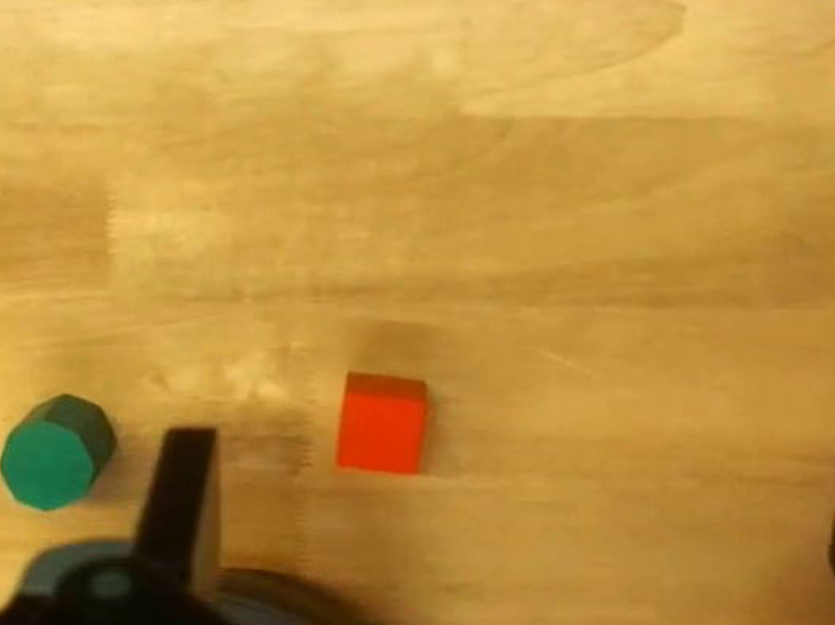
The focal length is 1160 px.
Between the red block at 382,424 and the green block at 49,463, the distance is 13.5cm.
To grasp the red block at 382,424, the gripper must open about 3.4cm.
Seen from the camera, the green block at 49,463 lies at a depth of 46.6cm.
